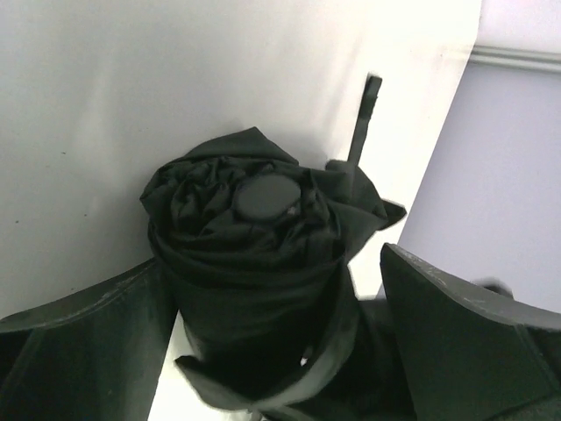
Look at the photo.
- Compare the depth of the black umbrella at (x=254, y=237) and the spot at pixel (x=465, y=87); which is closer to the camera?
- The black umbrella at (x=254, y=237).
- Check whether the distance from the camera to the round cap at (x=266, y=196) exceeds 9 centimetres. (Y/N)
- Y.
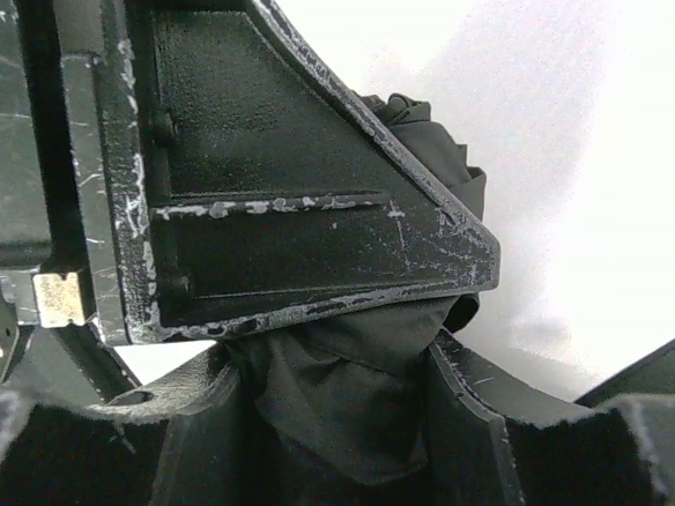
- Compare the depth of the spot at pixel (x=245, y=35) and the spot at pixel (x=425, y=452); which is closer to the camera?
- The spot at pixel (x=245, y=35).
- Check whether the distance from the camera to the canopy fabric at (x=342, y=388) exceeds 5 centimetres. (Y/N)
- Y.
